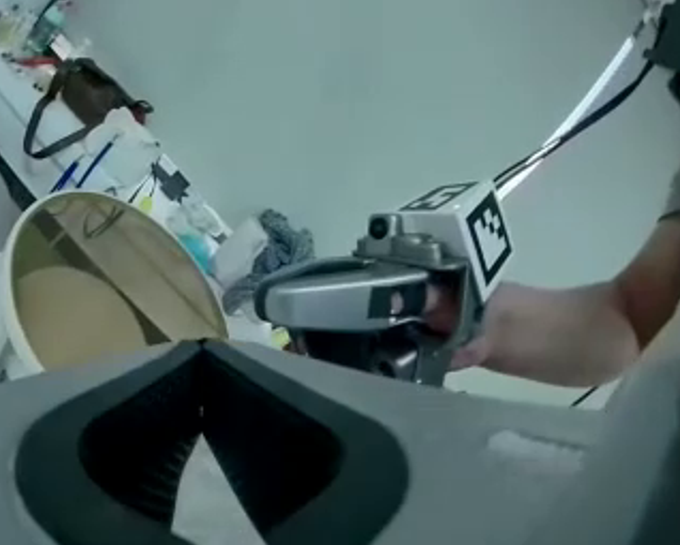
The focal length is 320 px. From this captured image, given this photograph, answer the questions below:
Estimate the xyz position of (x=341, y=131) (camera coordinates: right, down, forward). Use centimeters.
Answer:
(2.5, -47.0, 105.6)

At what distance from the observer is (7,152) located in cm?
65.0

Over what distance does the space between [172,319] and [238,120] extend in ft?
2.411

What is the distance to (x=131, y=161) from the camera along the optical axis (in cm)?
78.6

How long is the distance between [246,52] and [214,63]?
0.120 m

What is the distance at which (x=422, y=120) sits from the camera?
1.091m

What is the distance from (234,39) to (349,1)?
420 millimetres

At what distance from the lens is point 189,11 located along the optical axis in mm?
776

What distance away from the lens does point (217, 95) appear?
927 millimetres

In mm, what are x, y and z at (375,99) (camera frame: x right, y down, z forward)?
(151, -566, 1029)

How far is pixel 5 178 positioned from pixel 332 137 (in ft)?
4.001

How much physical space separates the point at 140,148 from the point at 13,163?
522 mm

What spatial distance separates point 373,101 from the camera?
1031 mm

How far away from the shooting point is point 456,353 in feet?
0.878

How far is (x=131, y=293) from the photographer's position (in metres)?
0.918

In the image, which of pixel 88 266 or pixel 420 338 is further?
pixel 88 266

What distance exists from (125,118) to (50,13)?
54.7 cm

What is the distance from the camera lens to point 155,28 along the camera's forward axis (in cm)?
77.7

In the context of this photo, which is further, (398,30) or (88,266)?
(398,30)

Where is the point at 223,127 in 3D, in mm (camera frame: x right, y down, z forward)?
(-378, -496, 980)

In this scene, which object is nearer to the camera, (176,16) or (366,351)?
(366,351)
